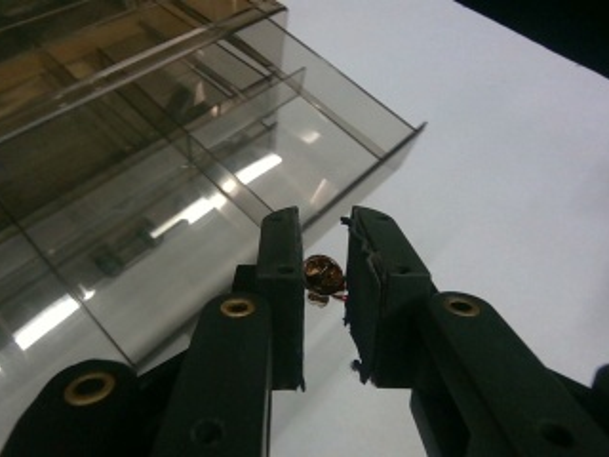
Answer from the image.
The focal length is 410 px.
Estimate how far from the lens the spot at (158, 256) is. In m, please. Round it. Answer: 0.23m
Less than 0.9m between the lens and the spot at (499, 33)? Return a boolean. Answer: true
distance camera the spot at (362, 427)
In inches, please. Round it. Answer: 8in
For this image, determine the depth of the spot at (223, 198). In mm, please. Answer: 260mm
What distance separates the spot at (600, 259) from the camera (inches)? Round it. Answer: 11in
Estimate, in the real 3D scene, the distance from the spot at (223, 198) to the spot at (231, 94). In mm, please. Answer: 74mm
